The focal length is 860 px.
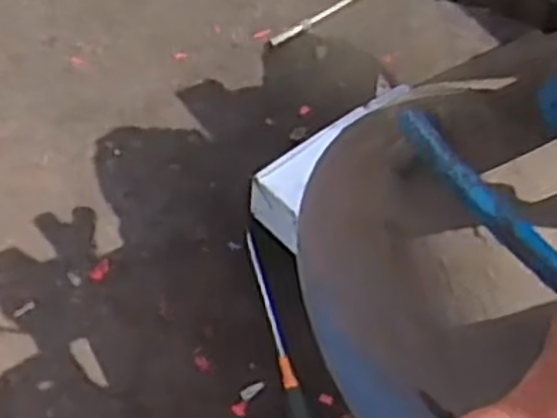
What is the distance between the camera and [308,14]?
1107mm

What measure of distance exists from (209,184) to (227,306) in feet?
0.504

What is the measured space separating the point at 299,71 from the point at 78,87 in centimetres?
27.0

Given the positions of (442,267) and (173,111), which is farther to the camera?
(173,111)

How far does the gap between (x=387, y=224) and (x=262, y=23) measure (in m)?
0.701

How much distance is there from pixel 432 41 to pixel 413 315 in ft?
2.401

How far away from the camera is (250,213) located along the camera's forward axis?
35.29 inches

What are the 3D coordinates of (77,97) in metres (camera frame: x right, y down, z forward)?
(-0.236, -0.132, 0.985)

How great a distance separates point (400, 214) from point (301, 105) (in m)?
0.586

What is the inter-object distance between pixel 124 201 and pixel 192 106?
16.3 cm

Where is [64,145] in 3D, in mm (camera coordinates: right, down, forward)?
(-240, -72, 938)

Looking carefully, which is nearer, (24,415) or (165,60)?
(24,415)

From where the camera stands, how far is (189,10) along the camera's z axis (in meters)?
1.113

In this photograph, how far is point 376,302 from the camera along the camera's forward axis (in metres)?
0.464

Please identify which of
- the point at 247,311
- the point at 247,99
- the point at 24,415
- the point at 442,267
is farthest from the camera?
the point at 247,99

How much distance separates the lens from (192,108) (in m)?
0.999

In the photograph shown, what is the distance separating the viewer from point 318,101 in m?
1.022

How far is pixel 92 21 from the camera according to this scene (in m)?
1.073

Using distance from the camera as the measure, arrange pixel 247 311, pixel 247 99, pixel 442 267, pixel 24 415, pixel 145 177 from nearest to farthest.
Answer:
pixel 442 267 → pixel 24 415 → pixel 247 311 → pixel 145 177 → pixel 247 99

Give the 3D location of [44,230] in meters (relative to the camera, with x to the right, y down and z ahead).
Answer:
(-0.242, 0.022, 0.866)

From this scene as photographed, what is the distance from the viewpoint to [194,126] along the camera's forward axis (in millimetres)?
982

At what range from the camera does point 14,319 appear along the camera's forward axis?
806 mm

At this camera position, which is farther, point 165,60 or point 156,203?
point 165,60
